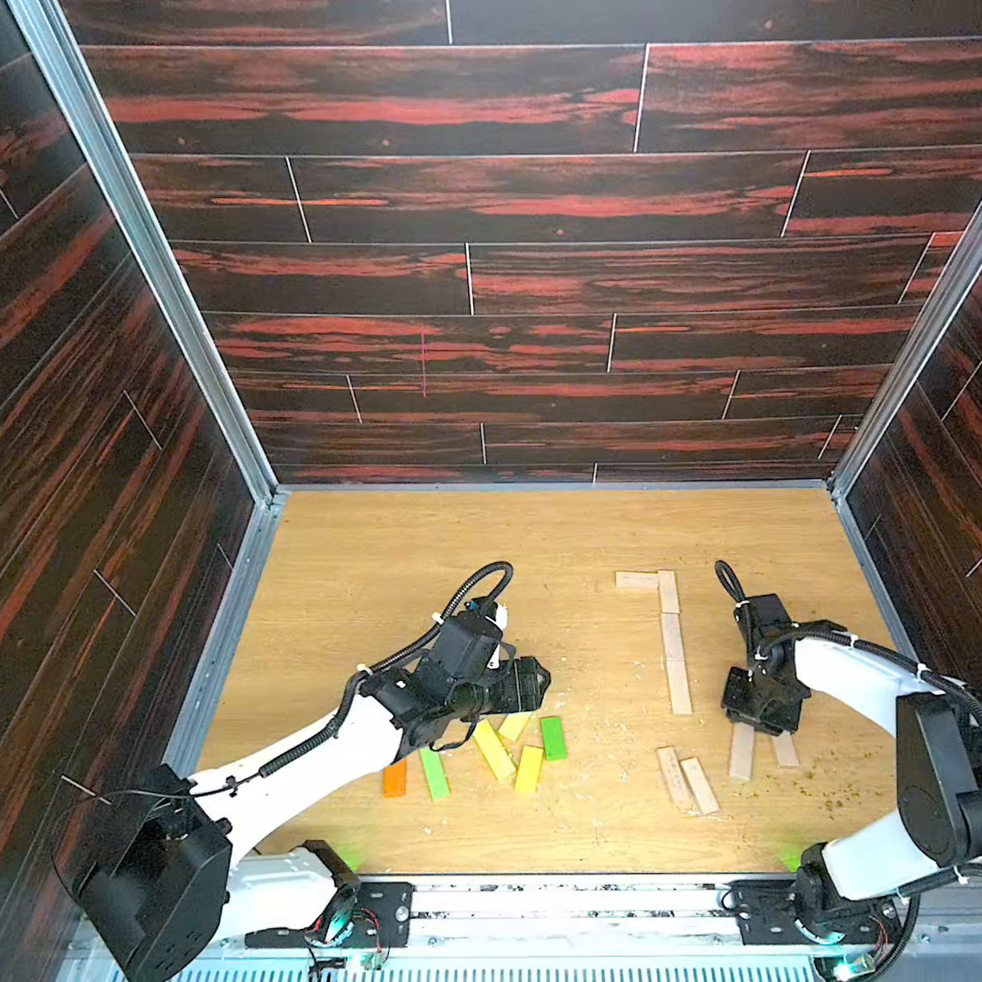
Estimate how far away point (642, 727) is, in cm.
90.2
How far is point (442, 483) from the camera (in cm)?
125.8
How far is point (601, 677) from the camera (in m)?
0.957
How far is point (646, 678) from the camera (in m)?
0.949
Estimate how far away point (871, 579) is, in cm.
112.9
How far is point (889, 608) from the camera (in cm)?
109.0
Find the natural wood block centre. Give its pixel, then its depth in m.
(675, 650), 0.981 m
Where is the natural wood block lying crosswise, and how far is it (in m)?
(625, 579), 1.060 m
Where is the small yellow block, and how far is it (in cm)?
(528, 775), 85.1 cm
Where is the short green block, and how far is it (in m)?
(553, 727), 0.900 m
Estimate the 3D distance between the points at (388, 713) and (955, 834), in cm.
47.2
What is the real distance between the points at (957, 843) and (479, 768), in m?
0.583
